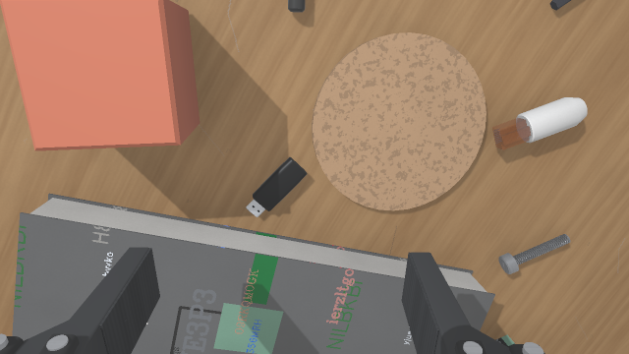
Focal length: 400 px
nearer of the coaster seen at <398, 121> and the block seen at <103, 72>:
the block
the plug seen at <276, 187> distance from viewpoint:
202 mm
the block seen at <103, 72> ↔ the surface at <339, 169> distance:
115 mm
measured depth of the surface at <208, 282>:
193 mm
